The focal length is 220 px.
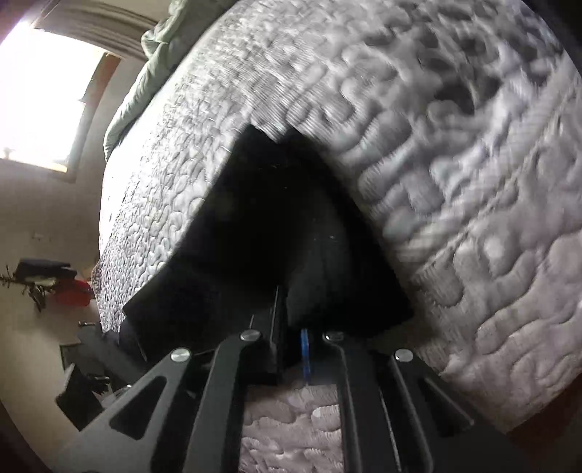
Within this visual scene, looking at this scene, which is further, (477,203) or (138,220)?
(138,220)

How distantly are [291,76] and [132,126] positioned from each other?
1.206 metres

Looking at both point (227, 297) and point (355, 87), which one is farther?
point (227, 297)

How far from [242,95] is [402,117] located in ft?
0.467

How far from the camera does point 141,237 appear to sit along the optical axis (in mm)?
292

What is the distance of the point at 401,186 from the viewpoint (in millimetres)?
86

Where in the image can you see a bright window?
(39, 95)

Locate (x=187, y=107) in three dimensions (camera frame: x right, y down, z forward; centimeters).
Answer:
(-15.9, -19.8, 26.7)

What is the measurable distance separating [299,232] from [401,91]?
0.093m

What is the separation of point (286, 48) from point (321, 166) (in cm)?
12.7

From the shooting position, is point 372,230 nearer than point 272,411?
Yes

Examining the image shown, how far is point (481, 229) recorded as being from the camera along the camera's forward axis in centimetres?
6.3

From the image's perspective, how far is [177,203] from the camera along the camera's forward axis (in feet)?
0.695

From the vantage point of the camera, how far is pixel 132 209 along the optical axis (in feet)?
1.204

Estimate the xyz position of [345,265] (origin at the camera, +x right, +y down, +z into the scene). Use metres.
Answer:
(0.022, 0.011, 0.094)

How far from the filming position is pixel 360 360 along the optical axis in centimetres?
6.2

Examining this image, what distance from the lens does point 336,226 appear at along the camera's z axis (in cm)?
9.8

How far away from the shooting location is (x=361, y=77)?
0.097 metres
